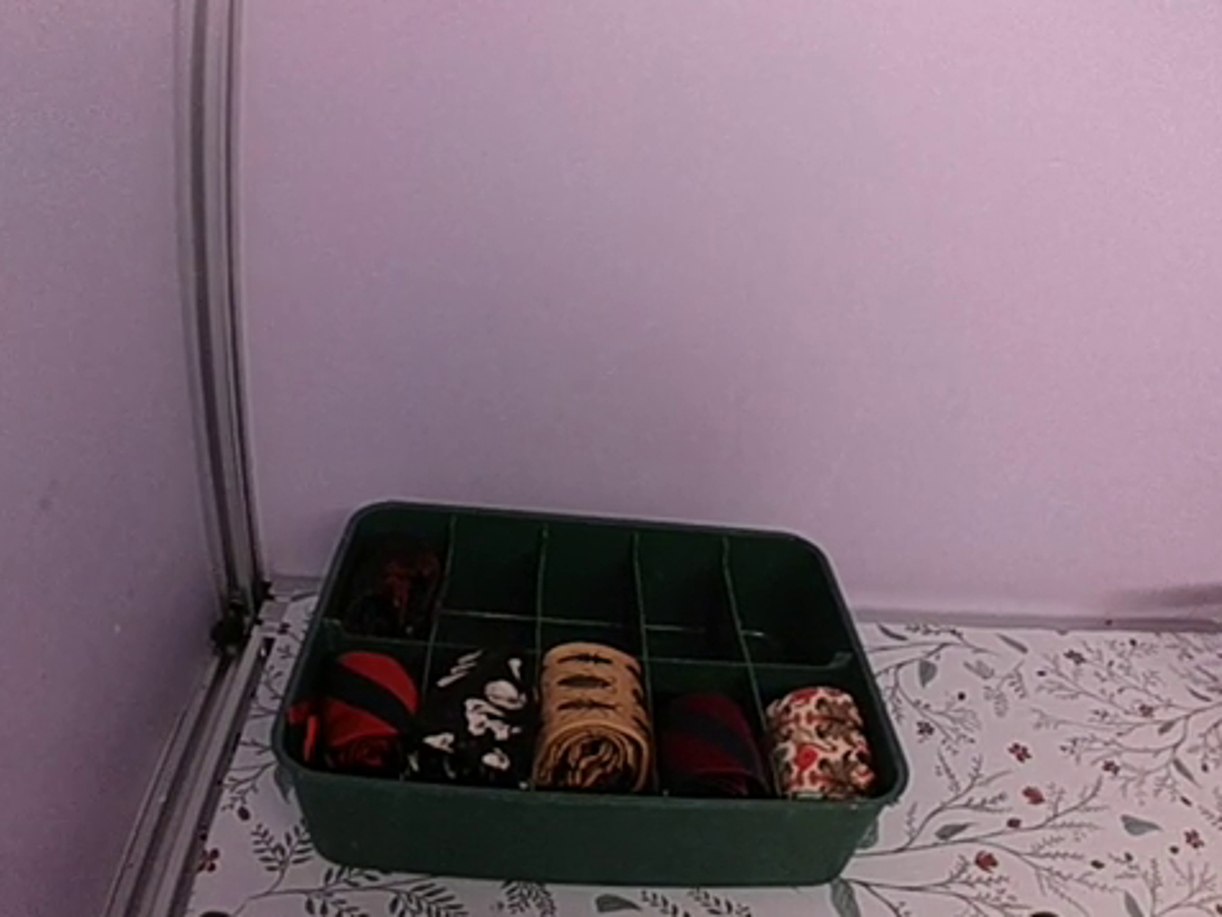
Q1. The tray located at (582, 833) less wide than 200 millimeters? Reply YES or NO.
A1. NO

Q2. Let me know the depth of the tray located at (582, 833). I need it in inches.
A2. 15.3

